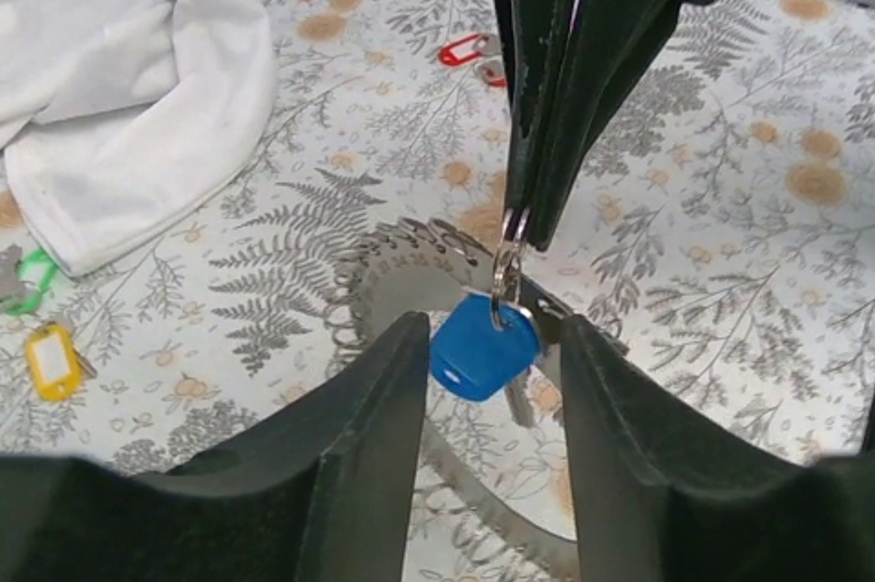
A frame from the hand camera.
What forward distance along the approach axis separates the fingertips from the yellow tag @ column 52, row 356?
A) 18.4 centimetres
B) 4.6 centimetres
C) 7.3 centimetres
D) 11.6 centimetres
D
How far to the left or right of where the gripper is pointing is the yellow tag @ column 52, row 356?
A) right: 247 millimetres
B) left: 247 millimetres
B
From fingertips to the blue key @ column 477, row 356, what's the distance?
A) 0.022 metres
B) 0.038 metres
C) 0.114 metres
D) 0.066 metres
A
